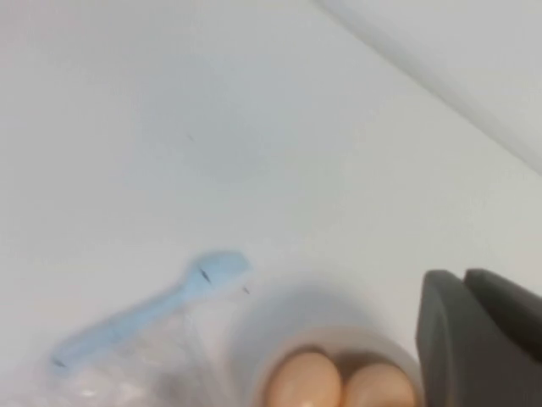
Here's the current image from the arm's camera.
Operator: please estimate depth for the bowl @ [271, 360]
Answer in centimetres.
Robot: approx. 34.1cm
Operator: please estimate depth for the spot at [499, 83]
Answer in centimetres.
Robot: approx. 44.8cm
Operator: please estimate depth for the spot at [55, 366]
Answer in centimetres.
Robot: approx. 35.7cm
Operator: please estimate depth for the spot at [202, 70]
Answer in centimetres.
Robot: approx. 51.4cm
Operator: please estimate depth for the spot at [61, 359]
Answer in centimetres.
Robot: approx. 36.0cm
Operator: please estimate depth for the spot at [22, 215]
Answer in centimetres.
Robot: approx. 42.2cm
